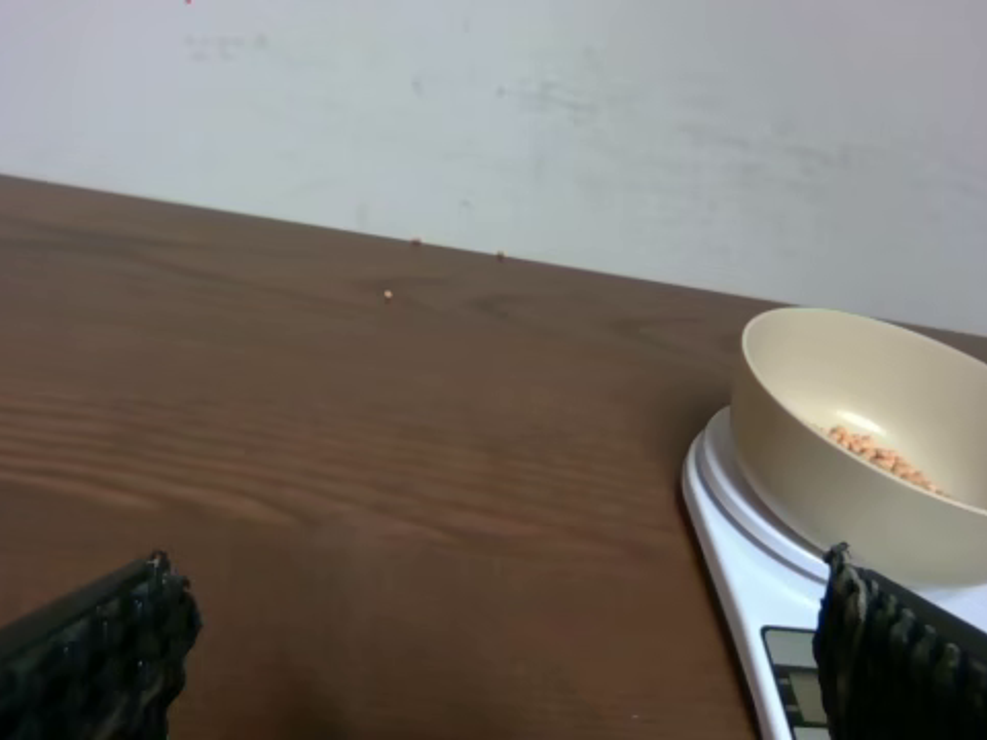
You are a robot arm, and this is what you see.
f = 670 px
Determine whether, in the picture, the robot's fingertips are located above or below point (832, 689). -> The robot's fingertips appear above point (832, 689) in the picture.
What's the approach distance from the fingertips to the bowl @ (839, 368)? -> 27.8 centimeters in the pointing direction.
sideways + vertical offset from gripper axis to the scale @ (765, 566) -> The gripper should go 11.9 centimeters right and 14.8 centimeters down.
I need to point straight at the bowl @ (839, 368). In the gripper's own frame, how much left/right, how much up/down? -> The alignment correction needed for the bowl @ (839, 368) in the end effector's frame is 19.0 centimeters right and 9.7 centimeters down.
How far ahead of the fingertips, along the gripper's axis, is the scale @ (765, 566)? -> Roughly 17.1 centimeters ahead of the tips.
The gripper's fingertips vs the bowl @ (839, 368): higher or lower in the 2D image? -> The gripper's fingertips are lower in the 2D image.
